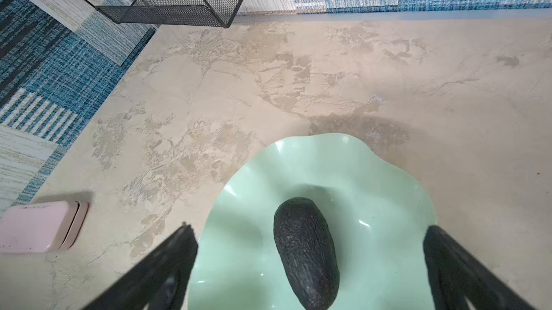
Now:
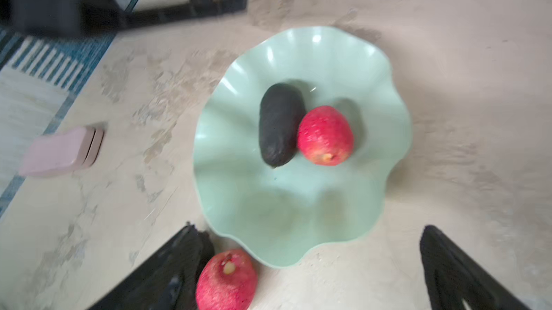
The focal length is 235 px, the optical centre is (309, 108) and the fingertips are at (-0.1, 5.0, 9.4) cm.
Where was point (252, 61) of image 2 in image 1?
[264, 164]
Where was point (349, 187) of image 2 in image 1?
out of view
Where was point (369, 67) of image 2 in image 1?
[407, 201]
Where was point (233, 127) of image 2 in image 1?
[237, 241]
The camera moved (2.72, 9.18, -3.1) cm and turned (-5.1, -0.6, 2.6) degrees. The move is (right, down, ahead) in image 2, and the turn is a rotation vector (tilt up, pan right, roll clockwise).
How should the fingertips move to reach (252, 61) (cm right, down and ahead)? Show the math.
Same point in image 1: (264, 164)
Lens distortion: small, but non-square pixels can throw off triangulation
Depth ≈ 29.7 cm
Right of the camera ≈ -7.2 cm
Down from the camera ≈ -5.5 cm
Offset = (right, down, depth) - fingertips = (-7.2, -5.5, 29.7) - (-0.1, 5.0, 9.4) = (-7.1, -10.5, 20.3) cm
Between the fingers? no
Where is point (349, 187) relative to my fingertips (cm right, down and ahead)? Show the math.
Same point in image 1: out of view, so can't triangulate
Depth ≈ 23.6 cm
Right of the camera ≈ 4.0 cm
Down from the camera ≈ 7.4 cm
Offset = (right, down, depth) - fingertips = (4.0, 7.4, 23.6) - (-0.1, 5.0, 9.4) = (4.1, 2.4, 14.2) cm
Between the fingers? no
